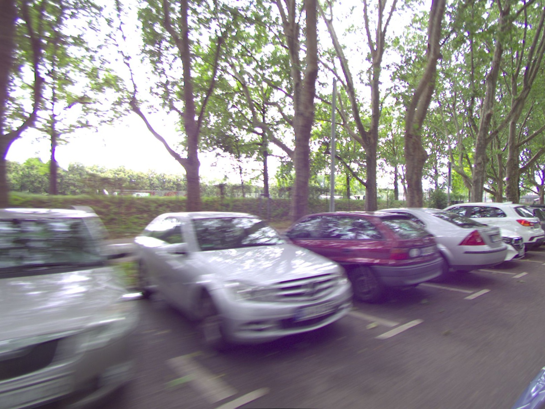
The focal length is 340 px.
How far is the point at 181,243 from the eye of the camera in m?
4.35

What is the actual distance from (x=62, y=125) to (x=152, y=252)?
23.1 metres

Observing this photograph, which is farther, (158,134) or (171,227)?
(158,134)

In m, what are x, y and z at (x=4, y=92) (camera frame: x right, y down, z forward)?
(-4.25, -1.71, 5.47)

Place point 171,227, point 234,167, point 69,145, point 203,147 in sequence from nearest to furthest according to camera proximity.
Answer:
point 171,227 < point 69,145 < point 203,147 < point 234,167

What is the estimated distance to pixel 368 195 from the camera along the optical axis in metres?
24.2

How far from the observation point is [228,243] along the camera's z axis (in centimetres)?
574

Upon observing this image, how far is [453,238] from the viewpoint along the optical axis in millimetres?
6398

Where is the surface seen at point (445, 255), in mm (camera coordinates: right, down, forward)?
(3387, 955, 6528)

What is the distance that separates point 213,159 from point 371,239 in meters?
23.7

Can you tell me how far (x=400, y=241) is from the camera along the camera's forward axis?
497cm

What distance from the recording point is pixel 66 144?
22.2 m

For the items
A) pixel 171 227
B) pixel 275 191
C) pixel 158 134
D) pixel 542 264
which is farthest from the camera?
pixel 275 191

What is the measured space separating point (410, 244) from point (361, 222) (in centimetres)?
81

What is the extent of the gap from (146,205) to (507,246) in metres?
16.9

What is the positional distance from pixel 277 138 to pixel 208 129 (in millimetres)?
6770

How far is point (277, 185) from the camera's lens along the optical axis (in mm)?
20148

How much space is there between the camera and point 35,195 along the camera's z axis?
16827 millimetres

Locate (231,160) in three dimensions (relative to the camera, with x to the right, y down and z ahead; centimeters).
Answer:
(-338, -358, 2829)

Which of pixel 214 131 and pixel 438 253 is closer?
pixel 438 253

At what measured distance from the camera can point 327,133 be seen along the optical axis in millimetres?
25434

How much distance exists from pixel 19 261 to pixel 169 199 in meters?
17.1

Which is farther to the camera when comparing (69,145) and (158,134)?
(69,145)
